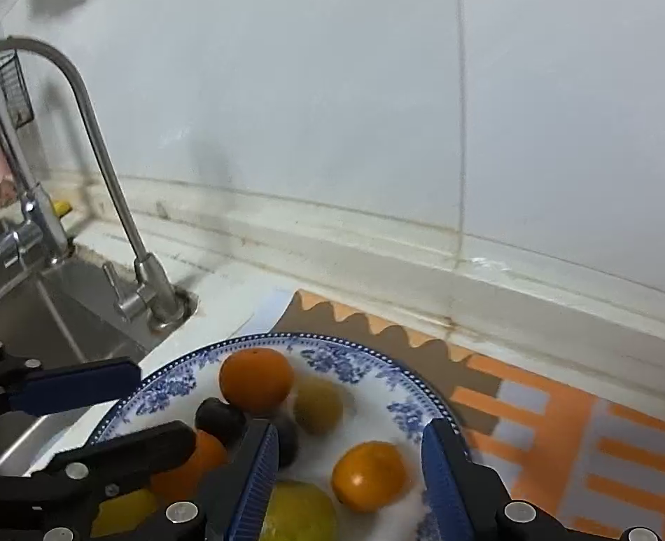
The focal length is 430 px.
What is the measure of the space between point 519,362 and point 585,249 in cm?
8.0

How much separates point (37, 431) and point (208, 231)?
232mm

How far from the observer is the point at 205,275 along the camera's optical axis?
376 millimetres

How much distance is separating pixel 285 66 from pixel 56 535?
273 millimetres

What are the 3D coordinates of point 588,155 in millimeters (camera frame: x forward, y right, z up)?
(184, 127, 61)

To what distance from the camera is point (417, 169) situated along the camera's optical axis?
0.25m

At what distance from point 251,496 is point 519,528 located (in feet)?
0.19

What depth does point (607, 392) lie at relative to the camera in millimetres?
210

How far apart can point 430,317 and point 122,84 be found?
367mm

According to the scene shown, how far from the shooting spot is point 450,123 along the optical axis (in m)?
0.22

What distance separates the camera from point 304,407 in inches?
8.69

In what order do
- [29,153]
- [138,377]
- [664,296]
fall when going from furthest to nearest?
1. [29,153]
2. [664,296]
3. [138,377]

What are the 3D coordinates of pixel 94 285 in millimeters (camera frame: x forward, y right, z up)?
(421, -261, -11)

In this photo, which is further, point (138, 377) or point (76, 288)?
point (76, 288)

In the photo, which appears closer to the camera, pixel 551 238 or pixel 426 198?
pixel 551 238

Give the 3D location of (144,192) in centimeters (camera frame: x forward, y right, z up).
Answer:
(44.4, -20.9, 9.0)

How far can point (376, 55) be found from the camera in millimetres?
222

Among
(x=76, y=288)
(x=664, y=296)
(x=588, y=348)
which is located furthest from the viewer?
(x=76, y=288)

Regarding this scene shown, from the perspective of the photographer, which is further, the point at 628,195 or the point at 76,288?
the point at 76,288

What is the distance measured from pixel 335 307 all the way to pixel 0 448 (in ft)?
0.96

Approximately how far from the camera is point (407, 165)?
25.4cm

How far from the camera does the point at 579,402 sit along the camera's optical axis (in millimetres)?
206

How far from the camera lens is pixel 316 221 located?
0.32 m
